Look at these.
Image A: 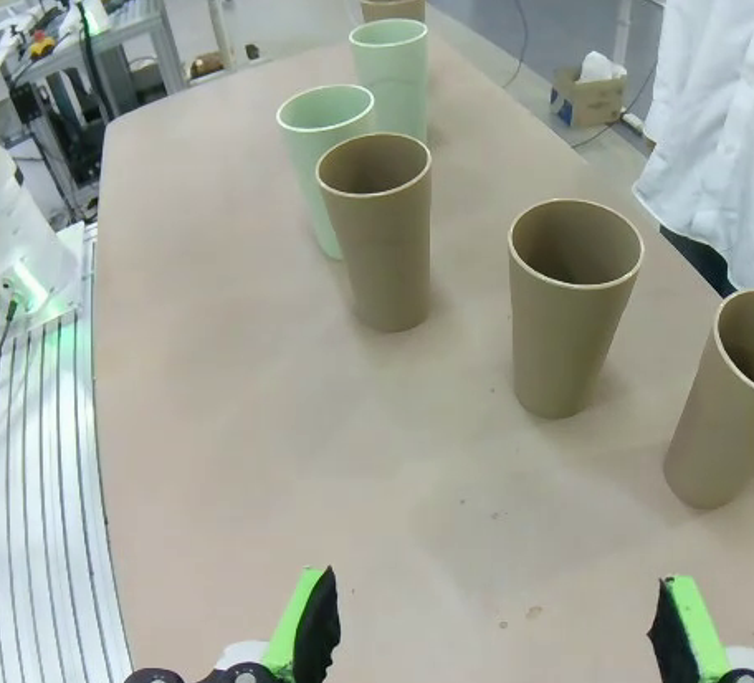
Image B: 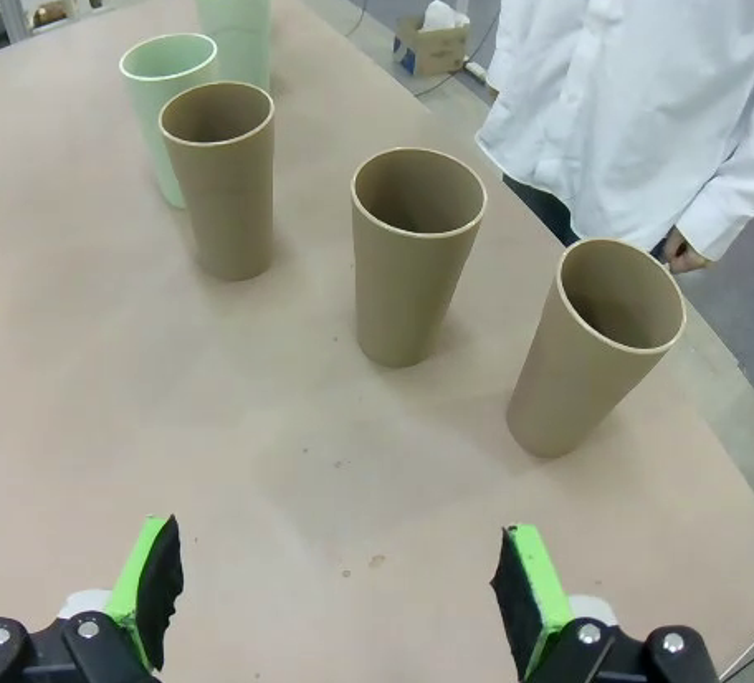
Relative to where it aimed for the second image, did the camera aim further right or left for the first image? left
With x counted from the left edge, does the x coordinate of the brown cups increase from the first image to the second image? no
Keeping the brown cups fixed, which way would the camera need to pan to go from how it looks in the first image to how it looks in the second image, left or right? right
